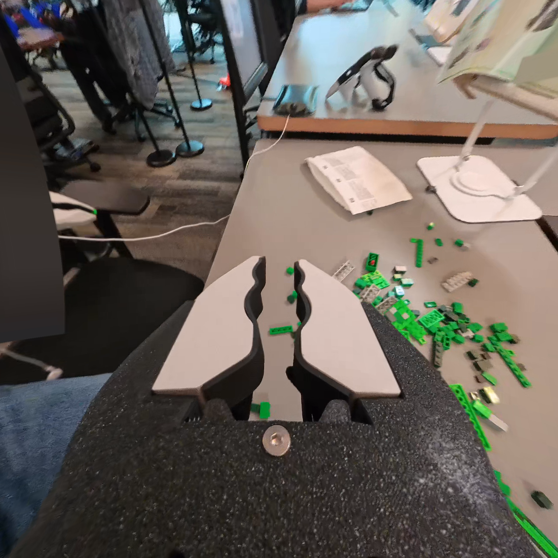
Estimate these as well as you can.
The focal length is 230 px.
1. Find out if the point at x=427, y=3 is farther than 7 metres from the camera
nope
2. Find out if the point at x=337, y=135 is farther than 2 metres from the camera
nope
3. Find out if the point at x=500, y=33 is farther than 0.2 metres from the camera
yep
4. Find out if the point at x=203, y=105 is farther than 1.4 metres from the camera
yep
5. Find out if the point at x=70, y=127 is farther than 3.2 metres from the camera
nope
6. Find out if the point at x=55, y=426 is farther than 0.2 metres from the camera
yep
